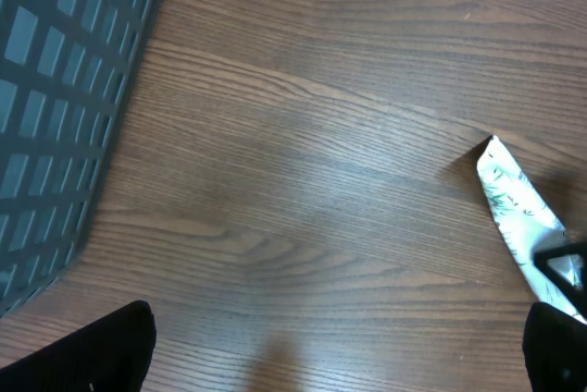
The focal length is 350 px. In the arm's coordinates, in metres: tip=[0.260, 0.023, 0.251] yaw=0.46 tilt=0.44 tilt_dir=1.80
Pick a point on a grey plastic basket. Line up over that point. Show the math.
Grey plastic basket: at (65, 45)
Going straight down, the gripper lands at: (305, 224)
Offset right in the image ≈ -0.143 m
Offset up in the image ≈ 0.118 m
Image right, in the arm's axes = (cos(yaw), sin(yaw)) = (cos(0.46), sin(0.46)) = (0.896, 0.444)
Image up, in the arm's axes = (-sin(yaw), cos(yaw)) = (-0.444, 0.896)
Move = offset right · image right + offset up · image up = -0.143 · (0.896, 0.444) + 0.118 · (-0.444, 0.896) = (-0.181, 0.042) m
New position = tip + move = (0.260, 0.023) + (-0.181, 0.042) = (0.079, 0.065) m
Length of the move = √((-0.181)² + 0.042²) = 0.186 m
Lined up to begin with (within 0.02 m)? 0.186 ≥ 0.02, so no
